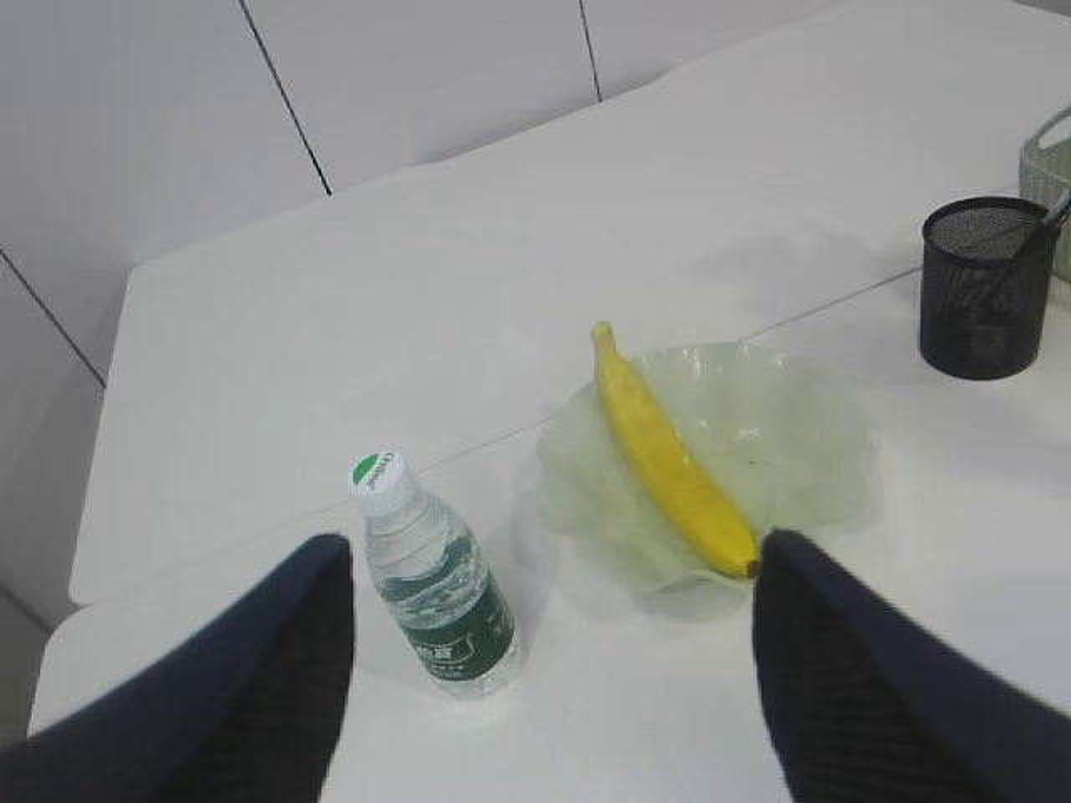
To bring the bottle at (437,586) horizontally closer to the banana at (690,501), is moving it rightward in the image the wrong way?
No
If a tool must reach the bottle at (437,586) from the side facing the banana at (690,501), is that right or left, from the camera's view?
Right
